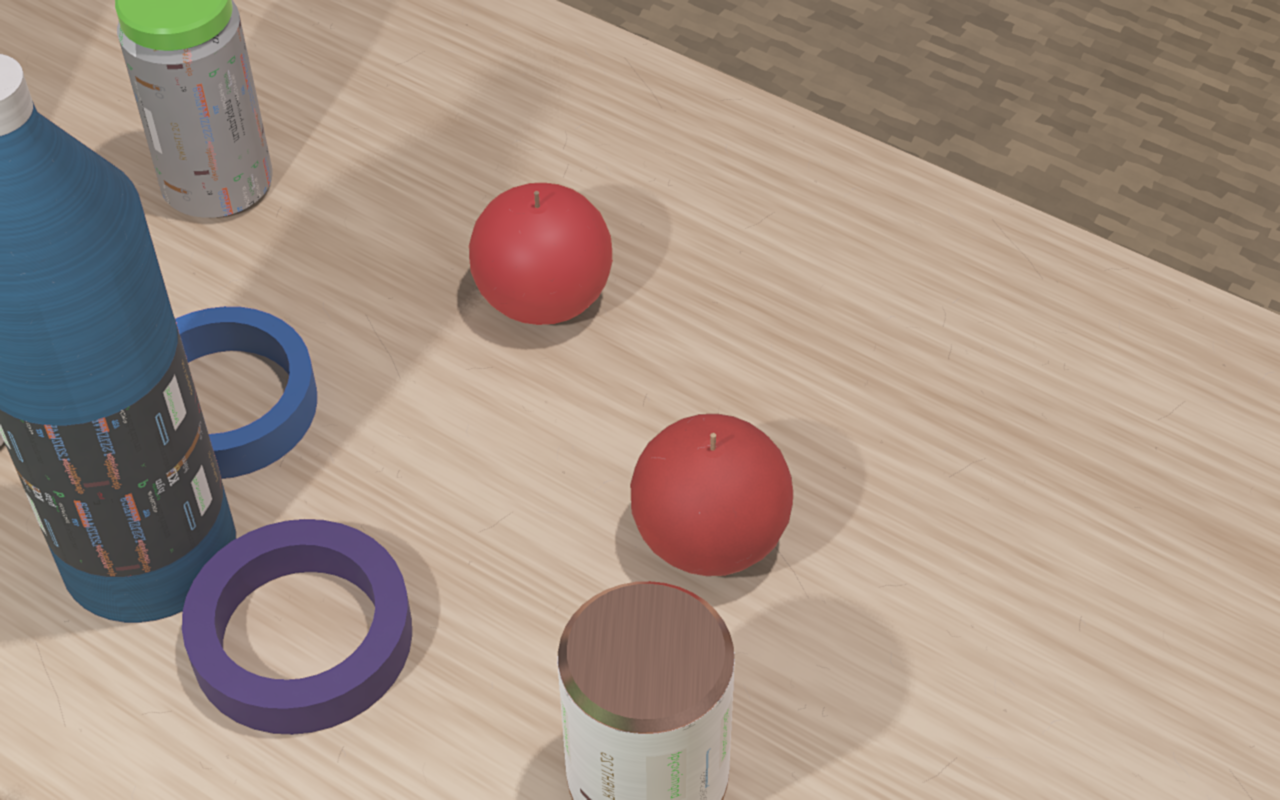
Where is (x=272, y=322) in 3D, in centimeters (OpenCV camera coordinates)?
(-19.6, -4.1, 105.7)

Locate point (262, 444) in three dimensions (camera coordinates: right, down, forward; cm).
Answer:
(-19.3, 2.3, 101.3)

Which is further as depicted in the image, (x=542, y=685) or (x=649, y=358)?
(x=649, y=358)

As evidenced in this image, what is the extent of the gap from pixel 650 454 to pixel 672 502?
0.03 m

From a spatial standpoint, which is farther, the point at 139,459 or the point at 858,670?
the point at 858,670

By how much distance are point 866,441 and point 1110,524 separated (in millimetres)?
130

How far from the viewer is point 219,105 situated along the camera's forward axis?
3.525ft

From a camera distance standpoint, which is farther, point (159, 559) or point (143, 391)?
point (159, 559)

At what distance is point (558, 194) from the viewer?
105.2 cm

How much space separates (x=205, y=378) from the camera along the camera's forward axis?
106.5cm

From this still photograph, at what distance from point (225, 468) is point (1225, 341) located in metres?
0.54

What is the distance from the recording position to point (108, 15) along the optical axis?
1.25 m

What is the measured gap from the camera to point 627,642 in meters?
0.83

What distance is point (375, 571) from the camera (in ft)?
3.13

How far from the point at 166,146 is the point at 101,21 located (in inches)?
7.94

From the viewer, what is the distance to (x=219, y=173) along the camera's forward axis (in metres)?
1.11

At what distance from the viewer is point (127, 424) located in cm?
86.0
